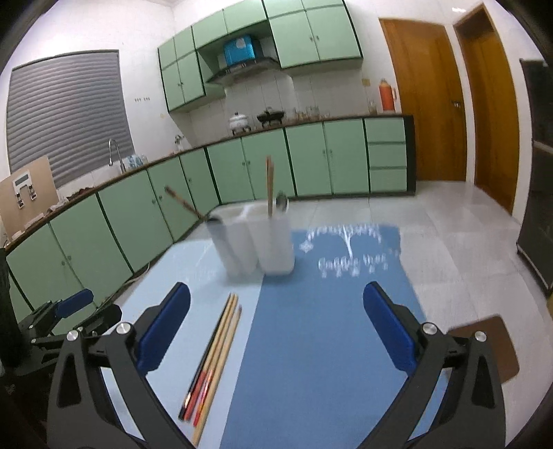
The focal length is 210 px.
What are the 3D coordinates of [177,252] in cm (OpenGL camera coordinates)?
(-28.0, -7.4, -54.7)

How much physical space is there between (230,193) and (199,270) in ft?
6.607

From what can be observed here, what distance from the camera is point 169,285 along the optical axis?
0.414 metres

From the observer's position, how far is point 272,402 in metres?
0.177

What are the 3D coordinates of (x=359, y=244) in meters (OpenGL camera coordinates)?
(0.173, -0.038, -0.421)

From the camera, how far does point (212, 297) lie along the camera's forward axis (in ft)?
1.187

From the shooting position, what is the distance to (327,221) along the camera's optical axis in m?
1.642

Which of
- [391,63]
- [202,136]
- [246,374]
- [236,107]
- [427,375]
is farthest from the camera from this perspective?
[202,136]

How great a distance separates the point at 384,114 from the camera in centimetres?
147.4

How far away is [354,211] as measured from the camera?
1.719 m

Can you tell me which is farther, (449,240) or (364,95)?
(364,95)

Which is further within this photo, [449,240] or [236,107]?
[236,107]

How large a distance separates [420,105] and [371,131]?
3.086 ft

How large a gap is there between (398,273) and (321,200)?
1780 millimetres

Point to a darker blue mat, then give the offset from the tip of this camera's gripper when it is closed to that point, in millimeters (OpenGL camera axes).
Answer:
[311, 345], offset (44, -121, -114)

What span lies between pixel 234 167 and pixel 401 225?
1722 millimetres

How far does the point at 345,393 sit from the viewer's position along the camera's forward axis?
171mm

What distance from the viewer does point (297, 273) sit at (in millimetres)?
382
